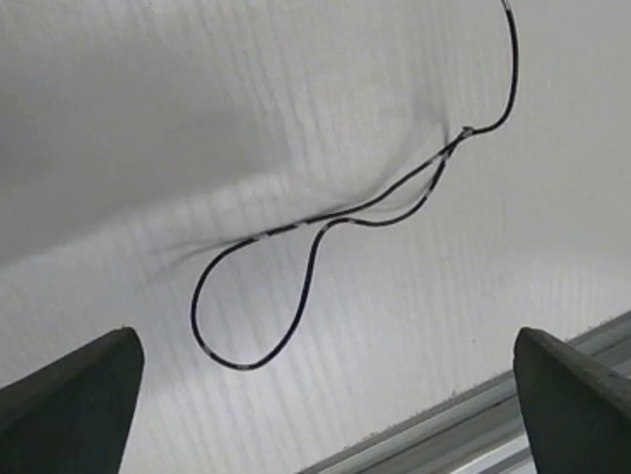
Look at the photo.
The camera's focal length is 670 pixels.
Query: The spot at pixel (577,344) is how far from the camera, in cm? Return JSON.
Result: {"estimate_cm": 29.0}
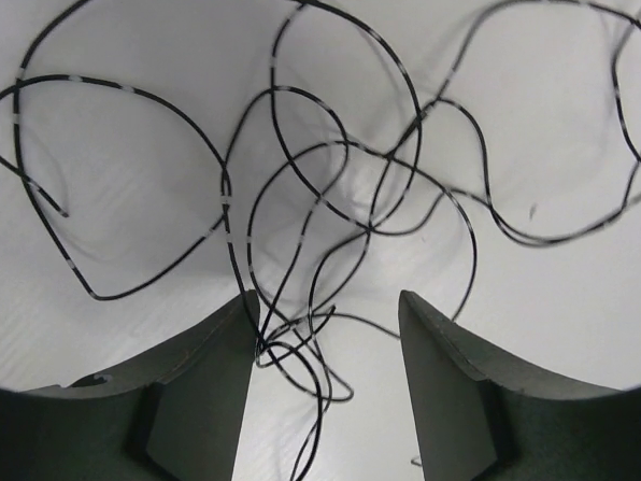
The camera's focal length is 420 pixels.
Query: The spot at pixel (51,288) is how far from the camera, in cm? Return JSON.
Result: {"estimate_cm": 14.7}
